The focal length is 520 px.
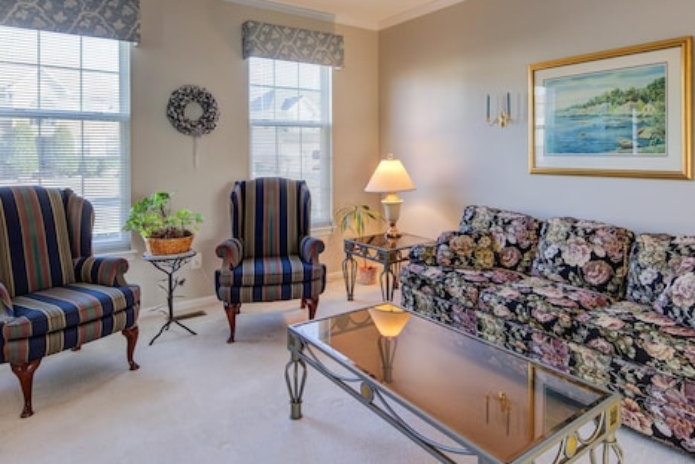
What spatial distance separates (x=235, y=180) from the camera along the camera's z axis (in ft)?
14.9

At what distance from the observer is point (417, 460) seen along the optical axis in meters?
2.13

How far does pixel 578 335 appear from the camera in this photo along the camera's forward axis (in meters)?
2.44

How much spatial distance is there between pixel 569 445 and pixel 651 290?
145 cm

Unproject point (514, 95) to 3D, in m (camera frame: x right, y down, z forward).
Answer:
(1.23, -1.00, 3.84)

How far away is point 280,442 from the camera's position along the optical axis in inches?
90.7

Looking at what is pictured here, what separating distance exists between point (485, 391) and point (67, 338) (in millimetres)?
2140

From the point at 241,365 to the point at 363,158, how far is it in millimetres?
2676

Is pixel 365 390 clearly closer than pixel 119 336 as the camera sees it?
Yes

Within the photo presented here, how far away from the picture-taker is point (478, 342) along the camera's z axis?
234 centimetres

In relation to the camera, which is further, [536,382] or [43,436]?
[43,436]

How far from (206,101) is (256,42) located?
2.13 ft

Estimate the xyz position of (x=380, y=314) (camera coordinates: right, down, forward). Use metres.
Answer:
(0.18, 0.46, 2.86)

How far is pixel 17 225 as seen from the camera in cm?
318

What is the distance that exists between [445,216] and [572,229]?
145 centimetres

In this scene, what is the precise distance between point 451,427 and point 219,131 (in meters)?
3.44

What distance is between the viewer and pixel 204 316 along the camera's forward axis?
4169 millimetres

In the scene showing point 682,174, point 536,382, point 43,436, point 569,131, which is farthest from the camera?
point 569,131

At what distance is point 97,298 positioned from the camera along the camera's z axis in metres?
2.96

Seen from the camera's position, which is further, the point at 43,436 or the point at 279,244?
the point at 279,244

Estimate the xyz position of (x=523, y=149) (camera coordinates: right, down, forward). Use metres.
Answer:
(1.29, -0.60, 3.81)

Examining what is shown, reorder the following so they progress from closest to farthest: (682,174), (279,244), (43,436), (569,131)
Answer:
(43,436), (682,174), (569,131), (279,244)

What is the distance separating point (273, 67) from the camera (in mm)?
4679
